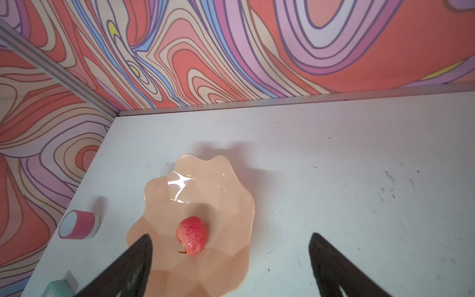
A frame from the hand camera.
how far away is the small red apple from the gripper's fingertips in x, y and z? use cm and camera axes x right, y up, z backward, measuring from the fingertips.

(-6.2, -8.8, -19.3)

